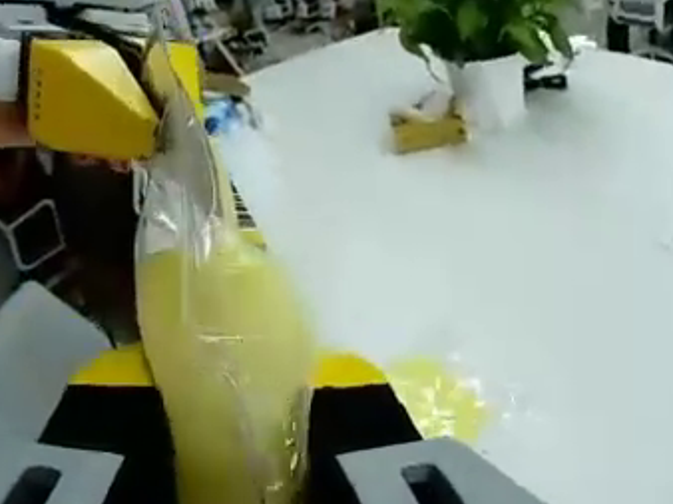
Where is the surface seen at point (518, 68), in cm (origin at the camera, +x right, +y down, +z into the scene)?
(34.1, -29.5, 64.9)

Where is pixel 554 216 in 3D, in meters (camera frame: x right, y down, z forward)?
(0.284, -0.030, 0.492)

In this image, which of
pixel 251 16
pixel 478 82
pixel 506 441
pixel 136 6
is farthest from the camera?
pixel 251 16

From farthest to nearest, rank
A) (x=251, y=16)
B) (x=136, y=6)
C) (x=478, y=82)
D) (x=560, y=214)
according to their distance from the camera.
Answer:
(x=251, y=16) → (x=478, y=82) → (x=560, y=214) → (x=136, y=6)

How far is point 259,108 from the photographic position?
3.877 feet

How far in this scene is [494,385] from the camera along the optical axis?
343 millimetres

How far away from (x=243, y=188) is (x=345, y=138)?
23.6 cm

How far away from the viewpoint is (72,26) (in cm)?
12.7

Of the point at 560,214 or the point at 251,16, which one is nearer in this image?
the point at 560,214

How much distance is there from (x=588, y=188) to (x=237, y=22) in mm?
5495

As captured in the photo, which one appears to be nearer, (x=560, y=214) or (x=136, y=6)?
(x=136, y=6)

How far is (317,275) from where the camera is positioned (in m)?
0.522

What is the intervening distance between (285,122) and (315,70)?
1.662 feet

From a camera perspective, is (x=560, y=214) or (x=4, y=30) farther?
(x=560, y=214)

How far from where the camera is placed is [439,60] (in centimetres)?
69.1

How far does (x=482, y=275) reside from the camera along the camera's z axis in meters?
0.451

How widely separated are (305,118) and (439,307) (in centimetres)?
72.1

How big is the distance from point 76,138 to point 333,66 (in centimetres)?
145.6

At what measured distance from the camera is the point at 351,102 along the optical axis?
101.9 cm

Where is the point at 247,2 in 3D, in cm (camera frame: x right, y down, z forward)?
(-105.6, -325.9, 475.1)

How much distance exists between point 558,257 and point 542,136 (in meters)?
0.308

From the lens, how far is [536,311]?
391 millimetres

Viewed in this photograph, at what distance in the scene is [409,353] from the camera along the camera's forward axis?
398mm
